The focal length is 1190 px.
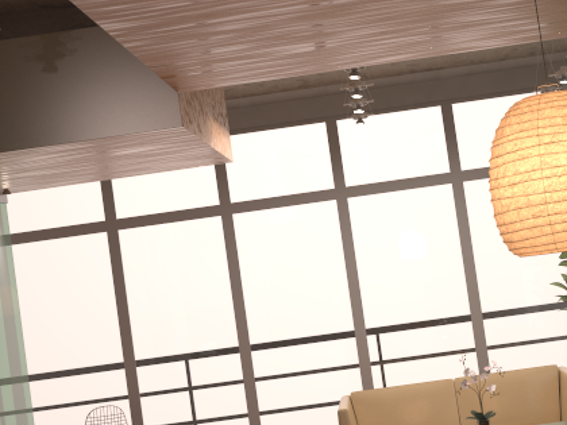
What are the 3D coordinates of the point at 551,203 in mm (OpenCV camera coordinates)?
(718, -25, 3163)

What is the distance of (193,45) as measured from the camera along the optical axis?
4.94 meters

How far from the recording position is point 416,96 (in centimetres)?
1036

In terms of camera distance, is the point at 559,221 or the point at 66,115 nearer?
the point at 559,221

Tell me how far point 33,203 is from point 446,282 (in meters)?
3.70

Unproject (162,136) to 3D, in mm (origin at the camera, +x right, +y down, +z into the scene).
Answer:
(-641, -402, 6381)

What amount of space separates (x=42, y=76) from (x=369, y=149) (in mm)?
4707

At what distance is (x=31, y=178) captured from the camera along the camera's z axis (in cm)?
757

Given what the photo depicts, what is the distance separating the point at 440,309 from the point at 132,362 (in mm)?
2729

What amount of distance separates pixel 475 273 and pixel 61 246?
365cm

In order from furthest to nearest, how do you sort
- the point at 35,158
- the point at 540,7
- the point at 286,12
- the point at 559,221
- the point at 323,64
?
the point at 35,158 > the point at 323,64 > the point at 540,7 > the point at 286,12 > the point at 559,221

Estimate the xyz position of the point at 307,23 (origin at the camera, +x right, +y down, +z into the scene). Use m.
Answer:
(0.10, -0.76, 4.80)

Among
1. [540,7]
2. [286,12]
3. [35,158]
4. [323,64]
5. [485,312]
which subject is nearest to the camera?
[286,12]

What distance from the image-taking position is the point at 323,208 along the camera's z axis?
34.2 feet

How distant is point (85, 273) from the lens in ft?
34.7

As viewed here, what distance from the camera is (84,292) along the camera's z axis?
10560mm

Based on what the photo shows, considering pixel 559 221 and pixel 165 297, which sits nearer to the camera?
pixel 559 221

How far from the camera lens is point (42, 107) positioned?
6149 mm

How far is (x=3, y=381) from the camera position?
304 inches

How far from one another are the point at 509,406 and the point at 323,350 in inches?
77.9

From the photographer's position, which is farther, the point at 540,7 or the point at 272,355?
the point at 272,355

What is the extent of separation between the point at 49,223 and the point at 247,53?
5728 mm

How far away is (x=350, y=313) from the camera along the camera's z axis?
10376 mm
